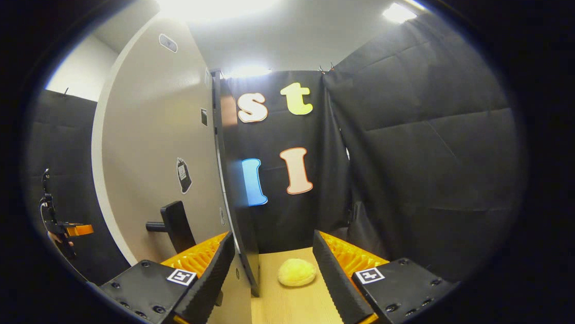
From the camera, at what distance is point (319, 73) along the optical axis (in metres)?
1.09

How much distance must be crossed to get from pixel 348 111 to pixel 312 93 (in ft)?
1.08

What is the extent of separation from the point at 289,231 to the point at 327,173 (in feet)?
1.54

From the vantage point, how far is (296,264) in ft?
1.86

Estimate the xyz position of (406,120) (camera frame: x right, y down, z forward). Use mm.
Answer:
(500, -195, 531)

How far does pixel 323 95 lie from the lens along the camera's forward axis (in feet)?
3.48

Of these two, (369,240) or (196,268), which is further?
(369,240)

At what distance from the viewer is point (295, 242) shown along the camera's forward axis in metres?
0.94

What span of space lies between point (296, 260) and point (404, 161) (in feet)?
2.17

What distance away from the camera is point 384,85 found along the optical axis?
60.3cm

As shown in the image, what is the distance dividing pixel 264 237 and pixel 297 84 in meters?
1.17

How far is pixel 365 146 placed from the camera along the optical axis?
2.567ft

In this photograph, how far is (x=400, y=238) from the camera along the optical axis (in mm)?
538

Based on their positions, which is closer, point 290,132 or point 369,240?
point 369,240

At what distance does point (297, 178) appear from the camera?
97.4 centimetres

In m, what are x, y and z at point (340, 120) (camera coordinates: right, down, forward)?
(0.337, -0.291, 0.956)

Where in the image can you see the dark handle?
(173, 226)

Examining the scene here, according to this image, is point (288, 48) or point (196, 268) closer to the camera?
point (196, 268)
